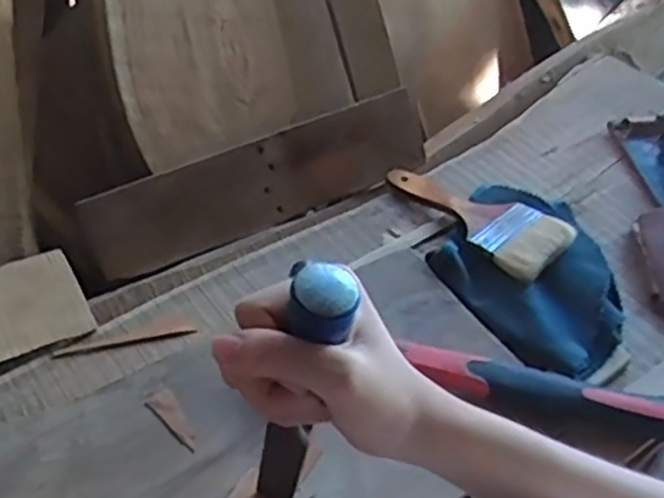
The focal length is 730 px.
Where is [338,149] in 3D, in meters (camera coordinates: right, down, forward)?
(0.007, -0.100, 0.738)

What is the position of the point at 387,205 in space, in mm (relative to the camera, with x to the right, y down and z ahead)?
(52, -41, 694)

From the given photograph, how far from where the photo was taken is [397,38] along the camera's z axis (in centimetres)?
94.1

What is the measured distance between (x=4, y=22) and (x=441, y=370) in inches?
18.12

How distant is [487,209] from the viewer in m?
0.661

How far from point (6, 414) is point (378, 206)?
36.0 centimetres

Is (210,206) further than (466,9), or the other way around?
(466,9)

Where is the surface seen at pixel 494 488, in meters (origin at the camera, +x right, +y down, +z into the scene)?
(0.077, 0.114, 0.348)

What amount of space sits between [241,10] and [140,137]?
6.18 inches

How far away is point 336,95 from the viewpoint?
746 mm

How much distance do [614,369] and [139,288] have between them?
395 millimetres

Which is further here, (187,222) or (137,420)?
(187,222)

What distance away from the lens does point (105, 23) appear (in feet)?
2.103

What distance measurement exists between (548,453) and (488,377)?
0.530ft

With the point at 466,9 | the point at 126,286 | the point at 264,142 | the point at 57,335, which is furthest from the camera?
the point at 466,9

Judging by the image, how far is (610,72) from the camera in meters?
0.906

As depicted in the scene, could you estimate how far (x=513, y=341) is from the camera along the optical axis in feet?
1.850

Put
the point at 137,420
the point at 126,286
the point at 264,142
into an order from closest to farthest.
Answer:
the point at 137,420 → the point at 126,286 → the point at 264,142

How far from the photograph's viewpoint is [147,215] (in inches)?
25.86

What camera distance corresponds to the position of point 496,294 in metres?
0.594

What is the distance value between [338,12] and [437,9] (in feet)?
0.864

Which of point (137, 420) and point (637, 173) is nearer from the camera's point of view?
point (137, 420)

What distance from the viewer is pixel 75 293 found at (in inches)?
23.06
